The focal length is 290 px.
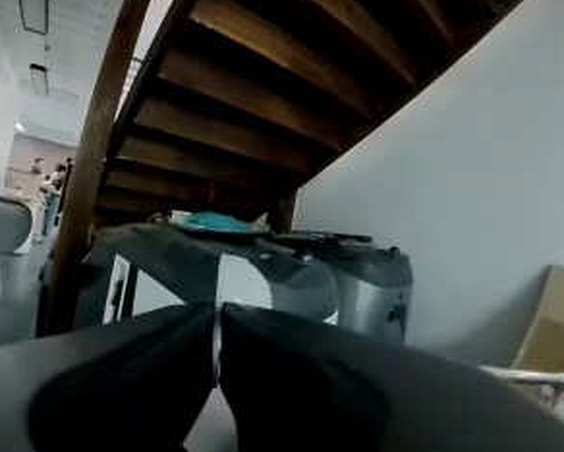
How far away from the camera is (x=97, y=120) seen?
3.910ft

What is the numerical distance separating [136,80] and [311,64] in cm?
76.5

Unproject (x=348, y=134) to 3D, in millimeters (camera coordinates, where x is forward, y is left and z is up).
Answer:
(1669, -405, 525)

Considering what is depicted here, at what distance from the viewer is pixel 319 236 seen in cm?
116.8

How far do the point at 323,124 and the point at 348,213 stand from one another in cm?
53.0

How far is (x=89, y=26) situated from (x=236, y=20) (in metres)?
2.09

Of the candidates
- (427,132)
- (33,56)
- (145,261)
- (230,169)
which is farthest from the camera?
(33,56)

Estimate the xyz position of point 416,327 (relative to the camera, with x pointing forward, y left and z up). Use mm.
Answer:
(1432, -664, -509)

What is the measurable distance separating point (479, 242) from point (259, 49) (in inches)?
49.69

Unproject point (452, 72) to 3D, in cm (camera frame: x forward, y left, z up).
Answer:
(127.8, -89.6, 72.1)

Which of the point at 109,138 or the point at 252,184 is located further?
the point at 252,184

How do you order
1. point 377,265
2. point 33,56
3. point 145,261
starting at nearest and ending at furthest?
point 145,261 → point 377,265 → point 33,56

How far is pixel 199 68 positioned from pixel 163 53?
8.09 inches

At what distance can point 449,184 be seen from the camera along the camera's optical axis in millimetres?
1349

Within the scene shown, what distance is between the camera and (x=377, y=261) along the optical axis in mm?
1114

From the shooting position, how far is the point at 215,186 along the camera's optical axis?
1.59 metres

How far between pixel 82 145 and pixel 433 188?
1752 mm

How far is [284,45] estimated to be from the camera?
1.03 metres

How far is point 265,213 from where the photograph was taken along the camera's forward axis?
2199mm

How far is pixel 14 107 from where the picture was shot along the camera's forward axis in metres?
2.79

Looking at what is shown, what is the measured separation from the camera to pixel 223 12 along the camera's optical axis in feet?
2.70

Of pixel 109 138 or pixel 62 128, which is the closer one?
pixel 109 138

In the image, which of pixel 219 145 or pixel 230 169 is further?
pixel 230 169
